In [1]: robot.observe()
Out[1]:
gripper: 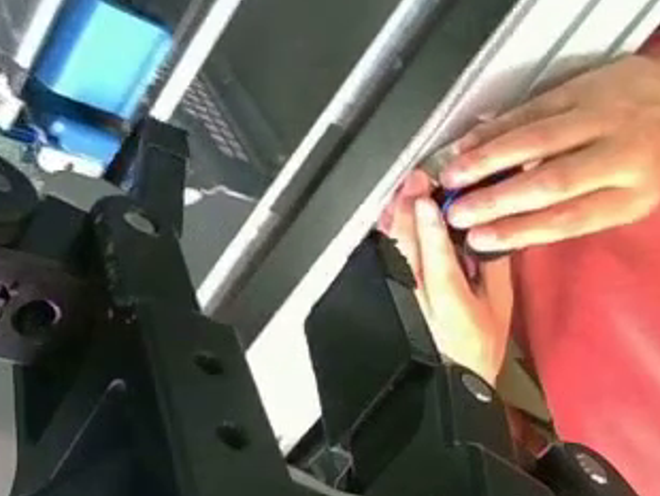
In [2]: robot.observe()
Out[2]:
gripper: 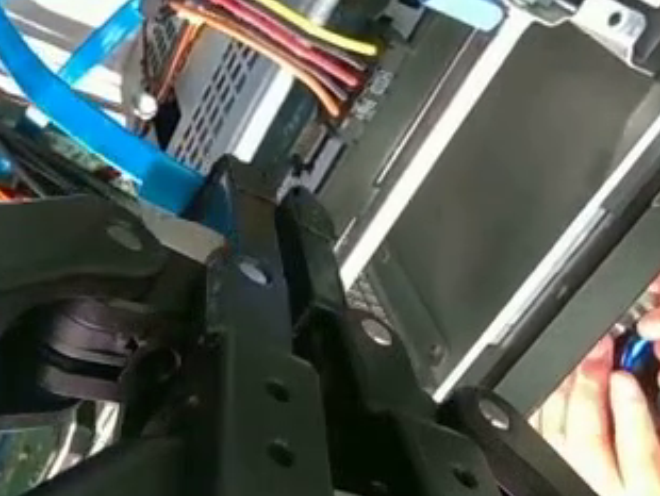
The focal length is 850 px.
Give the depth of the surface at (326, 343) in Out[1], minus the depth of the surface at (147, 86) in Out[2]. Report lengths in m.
-0.101 meters
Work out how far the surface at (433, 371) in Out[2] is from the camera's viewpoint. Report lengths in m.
0.263 meters
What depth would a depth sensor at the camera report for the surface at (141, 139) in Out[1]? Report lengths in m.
0.148 meters
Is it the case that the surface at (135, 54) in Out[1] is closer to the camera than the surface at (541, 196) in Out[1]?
yes
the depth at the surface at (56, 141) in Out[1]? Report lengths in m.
0.215 meters
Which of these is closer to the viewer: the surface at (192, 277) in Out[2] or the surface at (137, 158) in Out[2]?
the surface at (192, 277) in Out[2]
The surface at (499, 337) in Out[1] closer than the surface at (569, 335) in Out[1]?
yes
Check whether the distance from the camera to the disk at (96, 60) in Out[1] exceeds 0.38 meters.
no
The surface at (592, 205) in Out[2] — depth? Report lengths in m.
0.212 meters
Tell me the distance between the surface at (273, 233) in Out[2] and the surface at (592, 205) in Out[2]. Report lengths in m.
0.100 meters
